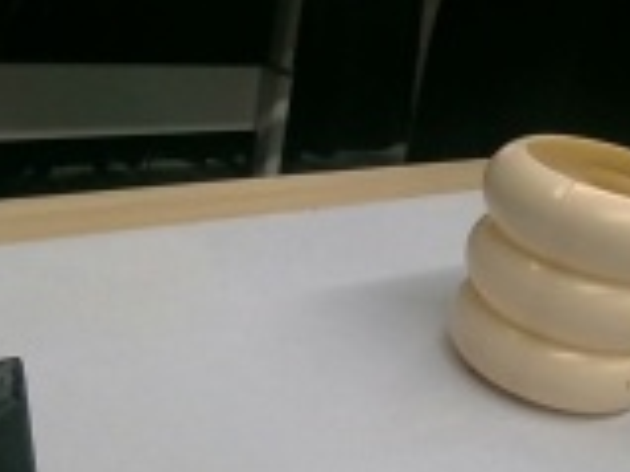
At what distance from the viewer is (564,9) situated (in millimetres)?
1620

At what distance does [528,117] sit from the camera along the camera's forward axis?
1706mm

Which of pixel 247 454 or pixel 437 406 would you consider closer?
pixel 247 454

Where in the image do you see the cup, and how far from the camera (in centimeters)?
(580,275), 33.8 centimeters

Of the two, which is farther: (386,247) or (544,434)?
(386,247)

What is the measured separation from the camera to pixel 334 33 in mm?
2430

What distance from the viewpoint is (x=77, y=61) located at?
184.8 centimetres

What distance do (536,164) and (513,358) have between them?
82 mm

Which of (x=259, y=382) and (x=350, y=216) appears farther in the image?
(x=350, y=216)

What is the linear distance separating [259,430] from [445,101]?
1589 millimetres

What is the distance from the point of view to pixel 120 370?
1.130 ft

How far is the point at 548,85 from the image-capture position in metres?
1.668

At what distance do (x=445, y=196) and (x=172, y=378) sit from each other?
0.307 m

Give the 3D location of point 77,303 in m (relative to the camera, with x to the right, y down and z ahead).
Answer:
(-0.104, 0.031, 0.388)

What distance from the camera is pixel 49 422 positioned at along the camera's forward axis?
12.16 inches

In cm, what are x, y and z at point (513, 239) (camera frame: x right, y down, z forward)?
(8.3, 0.2, 35.5)

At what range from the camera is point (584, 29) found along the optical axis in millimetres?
1635
